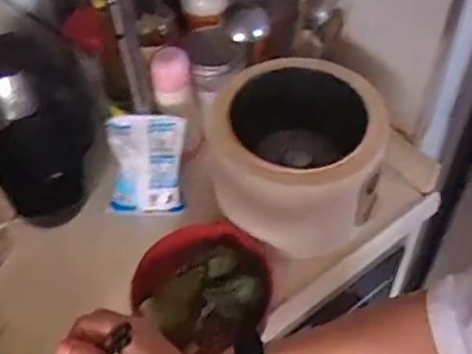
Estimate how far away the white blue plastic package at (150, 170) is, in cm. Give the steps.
Edges: (145, 114), (145, 214)
True size: about 13.3 cm
Apparent size = 214 - 114 = 100 px
Focal length: about 560 px
Depth = focal length * true size / apparent size = 560 * 13.3 / 100 = 74.5 cm
